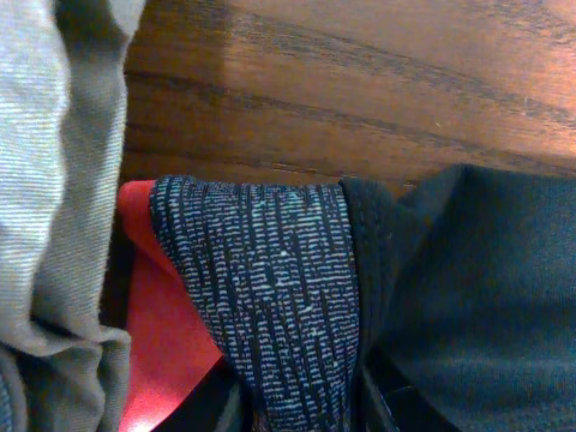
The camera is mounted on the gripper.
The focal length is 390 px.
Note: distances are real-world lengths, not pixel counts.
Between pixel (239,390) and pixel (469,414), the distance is six centimetres.
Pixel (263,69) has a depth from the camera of nine centimetres.
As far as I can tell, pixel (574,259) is nine centimetres from the camera.
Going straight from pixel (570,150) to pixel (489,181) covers two centimetres.
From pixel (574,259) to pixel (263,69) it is nine centimetres.
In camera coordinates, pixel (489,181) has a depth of nine centimetres.
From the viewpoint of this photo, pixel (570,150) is nine centimetres away.
